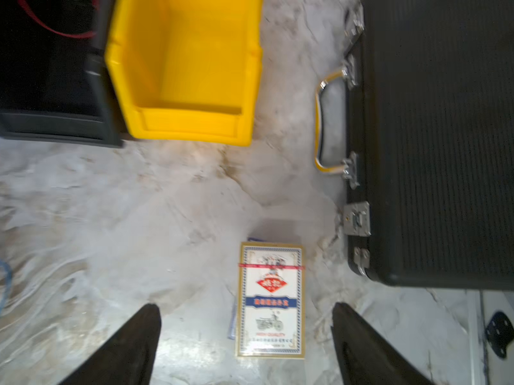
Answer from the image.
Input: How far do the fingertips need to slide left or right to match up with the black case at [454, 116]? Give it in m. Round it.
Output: 0.19 m right
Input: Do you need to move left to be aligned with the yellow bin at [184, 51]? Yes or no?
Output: yes
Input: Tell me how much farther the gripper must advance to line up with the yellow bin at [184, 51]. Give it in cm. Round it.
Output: 24 cm
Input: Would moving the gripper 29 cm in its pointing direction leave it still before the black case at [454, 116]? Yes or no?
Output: no
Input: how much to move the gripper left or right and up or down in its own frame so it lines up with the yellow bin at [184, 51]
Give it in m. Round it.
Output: 0.08 m left; 0.11 m up
